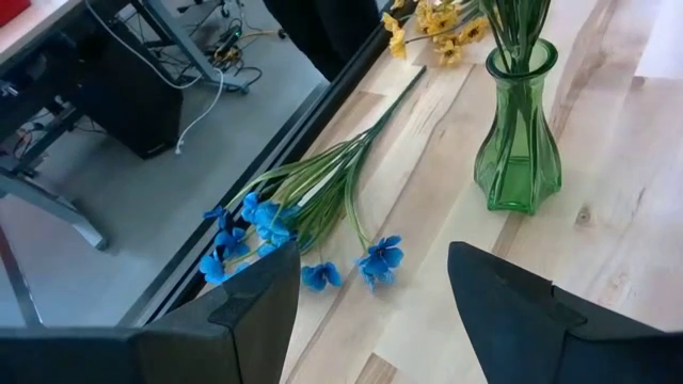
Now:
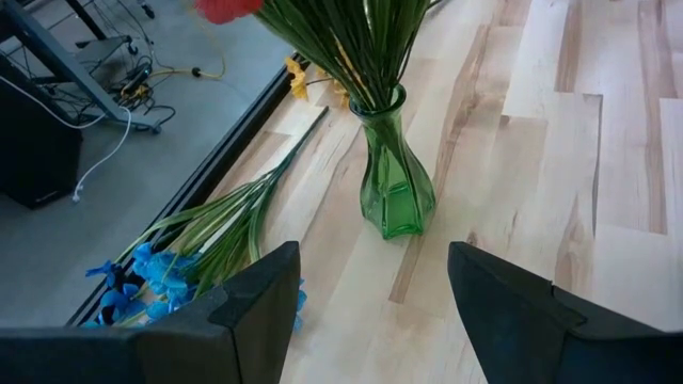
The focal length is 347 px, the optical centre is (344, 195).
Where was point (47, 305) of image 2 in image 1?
[157, 242]
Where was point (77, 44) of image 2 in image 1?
[178, 9]
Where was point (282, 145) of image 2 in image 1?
[376, 105]
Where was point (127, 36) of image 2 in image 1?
out of view
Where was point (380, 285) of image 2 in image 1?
hidden
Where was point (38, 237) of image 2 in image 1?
[150, 184]
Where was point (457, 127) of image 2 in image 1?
[575, 89]
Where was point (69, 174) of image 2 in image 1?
[173, 130]
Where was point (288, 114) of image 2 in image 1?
[383, 74]
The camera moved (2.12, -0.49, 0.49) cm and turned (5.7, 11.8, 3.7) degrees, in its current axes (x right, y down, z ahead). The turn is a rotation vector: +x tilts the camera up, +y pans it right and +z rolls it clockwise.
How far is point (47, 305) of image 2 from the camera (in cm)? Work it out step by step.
In image 1: (157, 242)
Lens distortion: small
Corrected for the turn = (157, 242) rotated by (-5.7, -11.8, -3.7) degrees = (51, 305)
Disparity in x = 51 − 47 = 4 px, too small to triangulate
Depth by eye ≈ 154.2 cm
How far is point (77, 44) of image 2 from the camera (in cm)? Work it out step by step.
In image 1: (178, 9)
Lens distortion: small
Corrected for the turn = (178, 9) rotated by (-5.7, -11.8, -3.7) degrees = (78, 44)
Disparity in x = 78 − 77 = 1 px, too small to triangulate
Depth by eye ≈ 300.2 cm
